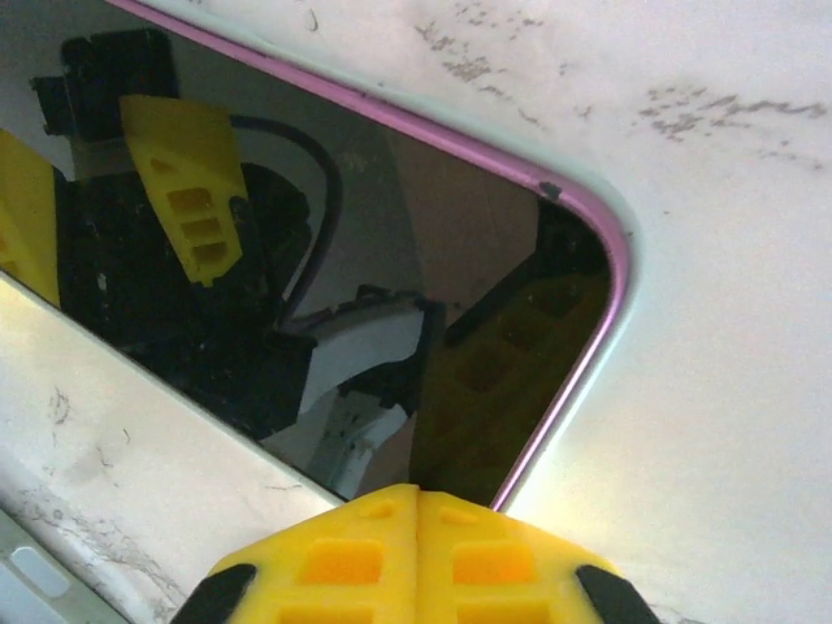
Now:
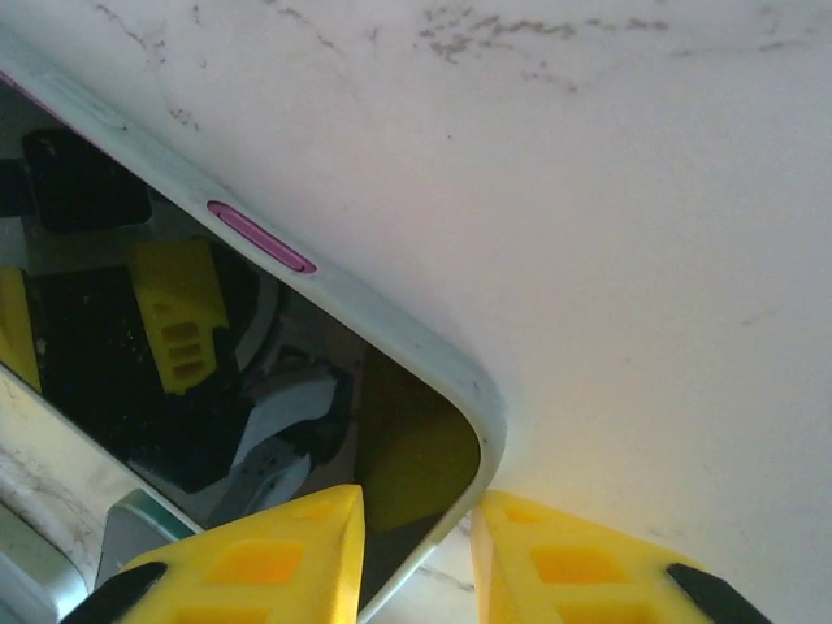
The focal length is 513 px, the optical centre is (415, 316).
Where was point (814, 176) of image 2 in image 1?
out of view
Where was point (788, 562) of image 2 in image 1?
out of view
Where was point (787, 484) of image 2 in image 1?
out of view
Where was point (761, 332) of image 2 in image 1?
out of view
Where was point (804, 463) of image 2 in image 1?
out of view
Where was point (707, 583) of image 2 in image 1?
on the gripper
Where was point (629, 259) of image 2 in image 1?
out of view
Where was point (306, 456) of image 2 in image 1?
moved
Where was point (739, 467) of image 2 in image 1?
out of view
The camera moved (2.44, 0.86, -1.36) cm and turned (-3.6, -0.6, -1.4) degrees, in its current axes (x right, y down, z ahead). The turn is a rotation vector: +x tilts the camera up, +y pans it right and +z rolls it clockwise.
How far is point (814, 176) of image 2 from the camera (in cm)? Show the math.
Match in image 1: out of view, so can't triangulate
Estimated depth ≈ 5.8 cm
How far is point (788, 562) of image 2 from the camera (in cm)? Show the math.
Match in image 1: out of view, so can't triangulate
Estimated depth ≈ 7.4 cm
